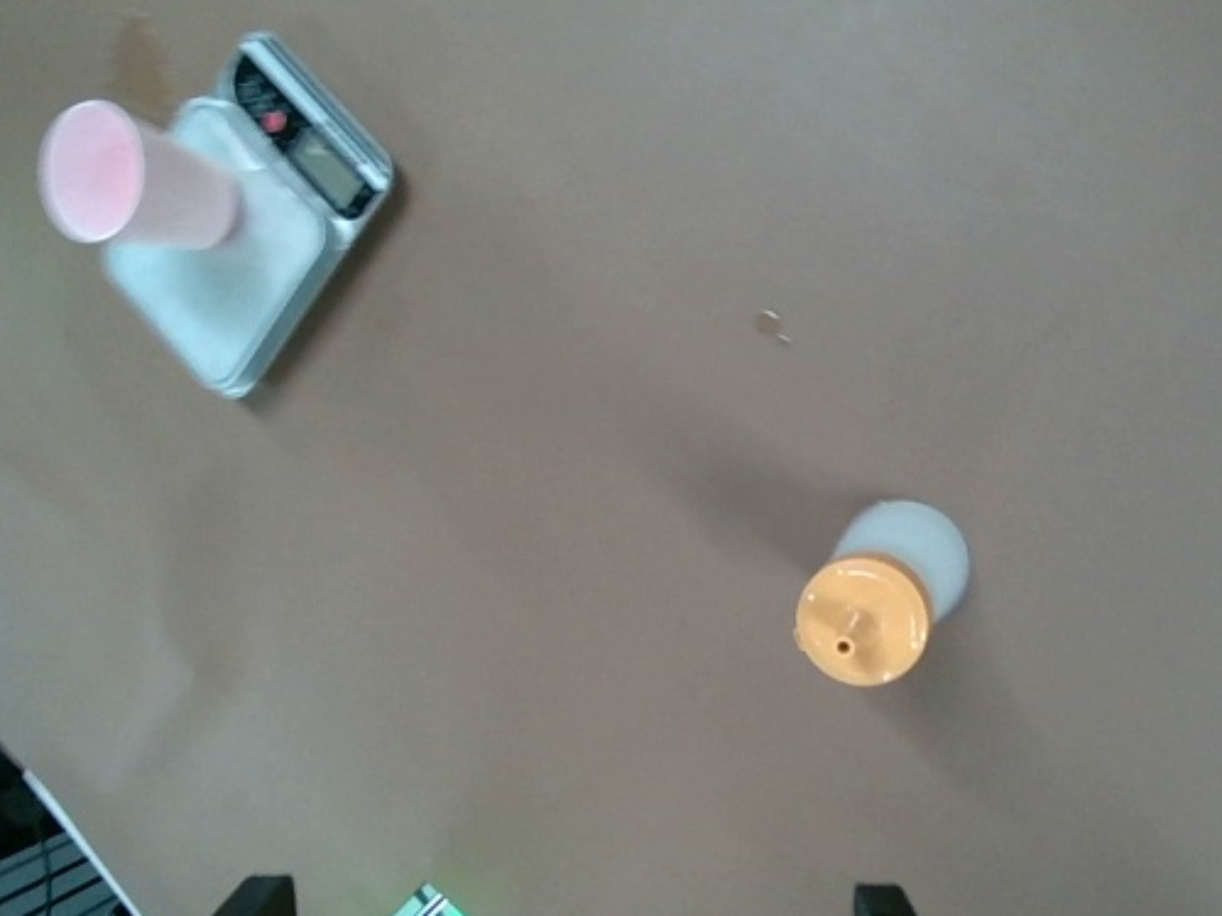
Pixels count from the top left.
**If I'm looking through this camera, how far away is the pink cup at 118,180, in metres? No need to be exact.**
About 0.53 m from the camera.

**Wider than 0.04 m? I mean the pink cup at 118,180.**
Yes

